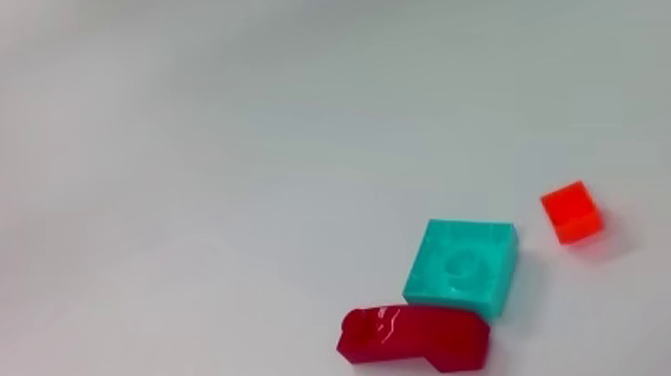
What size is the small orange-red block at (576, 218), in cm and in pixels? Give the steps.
Physical size ≈ 1.7 cm
Edges: (562, 189), (585, 237)
Size in pixels = √((585 − 562)² + (237 − 189)²) = 53 px
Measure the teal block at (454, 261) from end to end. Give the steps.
Physical size ≈ 3.3 cm
Edges: (418, 254), (511, 274)
Size in pixels = √((511 − 418)² + (274 − 254)²) = 95 px
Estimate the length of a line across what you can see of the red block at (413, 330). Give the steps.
Physical size ≈ 1.6 cm
Edges: (411, 357), (416, 305)
Size in pixels = √((416 − 411)² + (357 − 305)²) = 52 px
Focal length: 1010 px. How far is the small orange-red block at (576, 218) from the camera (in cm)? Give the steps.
Distance = focal length × physical size / size in pixels = 1010 × 1.7 / 53 = 32.4 cm
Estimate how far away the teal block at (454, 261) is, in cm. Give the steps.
Distance = focal length × physical size / size in pixels = 1010 × 3.3 / 95 = 35.1 cm
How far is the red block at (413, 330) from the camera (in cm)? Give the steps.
Distance = focal length × physical size / size in pixels = 1010 × 1.6 / 52 = 31.1 cm
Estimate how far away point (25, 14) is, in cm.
58.6
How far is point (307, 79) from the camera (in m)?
0.451
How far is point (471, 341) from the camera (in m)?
0.311
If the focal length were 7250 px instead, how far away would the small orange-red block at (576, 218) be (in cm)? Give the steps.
Distance = focal length × physical size / size in pixels = 7250 × 1.7 / 53 = 232.5 cm
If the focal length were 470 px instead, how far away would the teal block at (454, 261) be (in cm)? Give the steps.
Distance = focal length × physical size / size in pixels = 470 × 3.3 / 95 = 16.3 cm
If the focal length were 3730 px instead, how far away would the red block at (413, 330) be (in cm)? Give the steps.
Distance = focal length × physical size / size in pixels = 3730 × 1.6 / 52 = 114.8 cm
